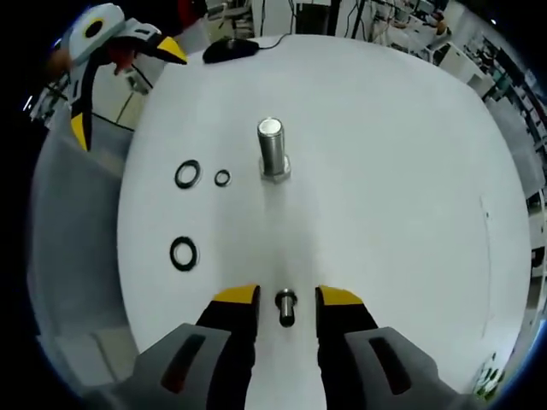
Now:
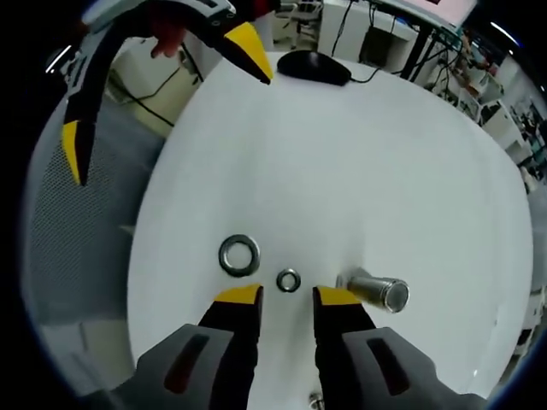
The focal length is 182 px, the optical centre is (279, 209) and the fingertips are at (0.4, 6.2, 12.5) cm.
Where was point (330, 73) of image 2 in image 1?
[242, 49]
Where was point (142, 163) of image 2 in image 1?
[114, 171]
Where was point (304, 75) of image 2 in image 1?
[223, 58]
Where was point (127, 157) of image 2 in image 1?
[103, 168]
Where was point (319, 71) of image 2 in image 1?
[233, 51]
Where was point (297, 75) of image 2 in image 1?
[218, 60]
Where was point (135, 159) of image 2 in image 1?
[108, 168]
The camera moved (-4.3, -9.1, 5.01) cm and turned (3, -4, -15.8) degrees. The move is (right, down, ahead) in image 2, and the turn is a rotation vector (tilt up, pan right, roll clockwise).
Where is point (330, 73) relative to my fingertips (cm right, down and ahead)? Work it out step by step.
In image 1: (242, 49)
Lens distortion: too large to triangulate
Depth by eye ≈ 19.4 cm
Right of the camera ≈ 7.1 cm
Down from the camera ≈ -19.1 cm
From the fingertips = (right, down, depth) - fingertips = (7.1, -19.1, 19.4) - (0.4, 6.2, 12.5) = (6.7, -25.3, 6.9) cm
Would closing now pinch that exact spot? no
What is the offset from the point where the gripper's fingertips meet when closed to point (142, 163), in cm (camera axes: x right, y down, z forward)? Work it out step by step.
In image 1: (114, 171)
Lens distortion: too large to triangulate
Depth by eye ≈ 16.6 cm
Right of the camera ≈ -16.4 cm
Down from the camera ≈ -5.4 cm
From the fingertips = (right, down, depth) - fingertips = (-16.4, -5.4, 16.6) - (0.4, 6.2, 12.5) = (-16.8, -11.6, 4.1) cm
Would closing now pinch that exact spot? no
